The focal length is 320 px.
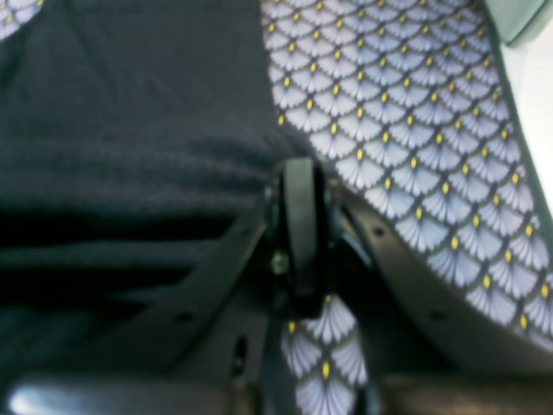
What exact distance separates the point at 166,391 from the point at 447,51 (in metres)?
0.318

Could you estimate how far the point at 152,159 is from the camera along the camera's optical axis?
0.623 ft

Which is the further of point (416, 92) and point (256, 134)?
point (416, 92)

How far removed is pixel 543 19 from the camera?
24.0 centimetres

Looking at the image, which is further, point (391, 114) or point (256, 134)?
point (391, 114)

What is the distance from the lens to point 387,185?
0.682 feet

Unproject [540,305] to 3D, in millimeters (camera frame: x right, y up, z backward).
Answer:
(158, -59, -171)

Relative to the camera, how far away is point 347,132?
0.227 metres

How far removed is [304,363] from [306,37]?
252mm

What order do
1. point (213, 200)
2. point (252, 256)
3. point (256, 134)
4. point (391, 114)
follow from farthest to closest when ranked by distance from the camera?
point (391, 114) → point (256, 134) → point (213, 200) → point (252, 256)

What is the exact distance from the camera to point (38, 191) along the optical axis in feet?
0.592

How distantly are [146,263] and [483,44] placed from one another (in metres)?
0.327

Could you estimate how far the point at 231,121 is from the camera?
0.744 ft

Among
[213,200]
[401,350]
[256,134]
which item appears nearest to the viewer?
[401,350]

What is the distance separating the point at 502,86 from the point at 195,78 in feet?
0.825

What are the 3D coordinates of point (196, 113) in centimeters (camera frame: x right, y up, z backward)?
(-5.5, 6.6, -23.0)

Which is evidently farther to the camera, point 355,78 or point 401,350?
point 355,78

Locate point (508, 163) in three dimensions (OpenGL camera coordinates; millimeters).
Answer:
(171, 33, -213)

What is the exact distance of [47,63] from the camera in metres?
0.249

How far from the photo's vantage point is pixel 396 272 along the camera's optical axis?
6.6 centimetres

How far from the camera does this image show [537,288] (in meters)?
0.175

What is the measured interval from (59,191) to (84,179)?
1.3 centimetres

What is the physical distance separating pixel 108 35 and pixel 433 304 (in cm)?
30.2
